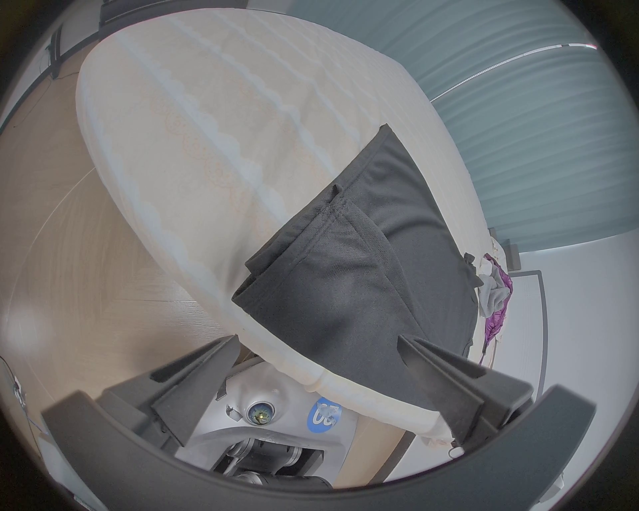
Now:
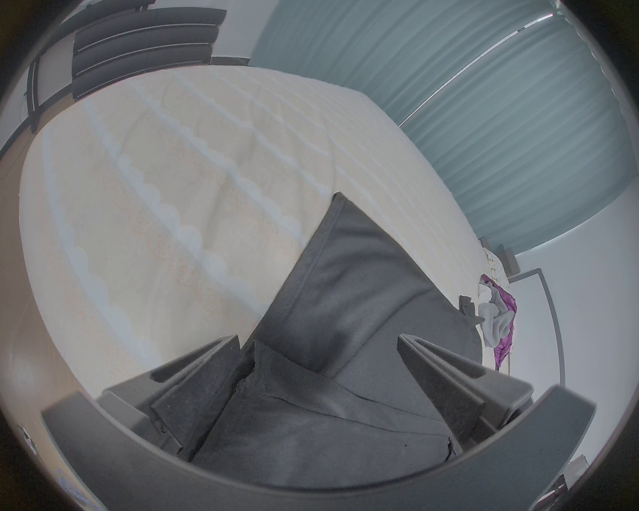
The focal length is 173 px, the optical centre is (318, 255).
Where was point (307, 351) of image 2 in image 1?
[364, 212]
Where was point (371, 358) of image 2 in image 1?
[403, 245]
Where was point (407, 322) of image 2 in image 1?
[426, 237]
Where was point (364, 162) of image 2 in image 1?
[400, 116]
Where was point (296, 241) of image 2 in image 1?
[357, 143]
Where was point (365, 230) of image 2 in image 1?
[402, 156]
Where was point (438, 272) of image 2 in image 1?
[450, 221]
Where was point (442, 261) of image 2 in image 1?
[454, 216]
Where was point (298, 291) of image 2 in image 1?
[359, 171]
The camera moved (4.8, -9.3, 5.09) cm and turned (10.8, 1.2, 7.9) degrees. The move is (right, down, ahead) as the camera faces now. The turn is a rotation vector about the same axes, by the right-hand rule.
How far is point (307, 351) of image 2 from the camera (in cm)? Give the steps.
Same point in image 1: (364, 212)
Lens distortion: too large to triangulate
Depth by eye ≈ 12.6 cm
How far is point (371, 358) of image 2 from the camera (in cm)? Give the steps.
Same point in image 1: (403, 245)
Lens distortion: too large to triangulate
Depth by eye ≈ 15.6 cm
